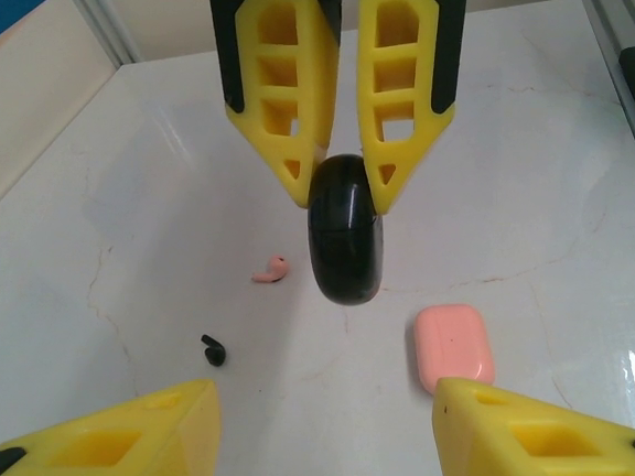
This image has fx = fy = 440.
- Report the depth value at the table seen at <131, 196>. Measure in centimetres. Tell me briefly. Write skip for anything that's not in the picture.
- 48.8 cm, roughly.
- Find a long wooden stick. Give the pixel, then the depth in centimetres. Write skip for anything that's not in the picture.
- skip
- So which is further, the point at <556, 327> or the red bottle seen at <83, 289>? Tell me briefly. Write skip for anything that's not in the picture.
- skip
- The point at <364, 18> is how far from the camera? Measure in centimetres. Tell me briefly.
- It's 10.5 cm away.
